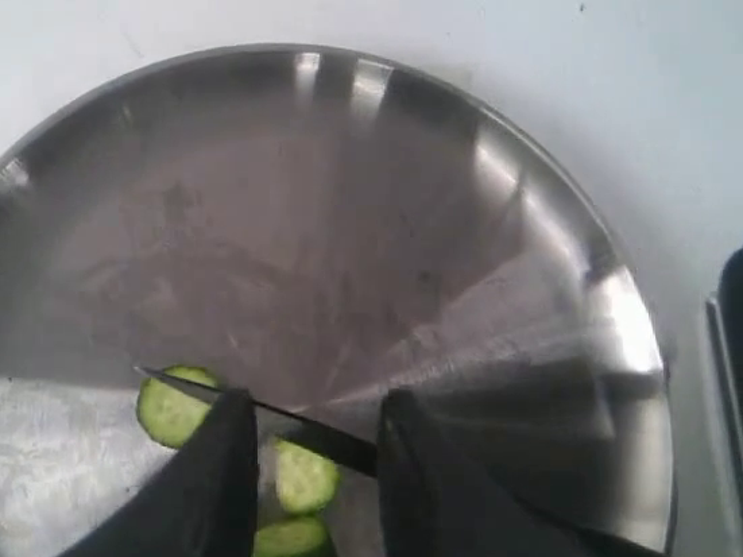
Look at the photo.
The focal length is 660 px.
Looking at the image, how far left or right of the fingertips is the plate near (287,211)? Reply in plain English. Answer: To line the gripper up with the plate near (287,211), it needs to move 1.0 cm to the left.
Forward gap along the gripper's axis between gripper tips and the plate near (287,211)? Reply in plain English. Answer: Along where the gripper points, the separation between its tips and the plate near (287,211) is 13.7 cm.
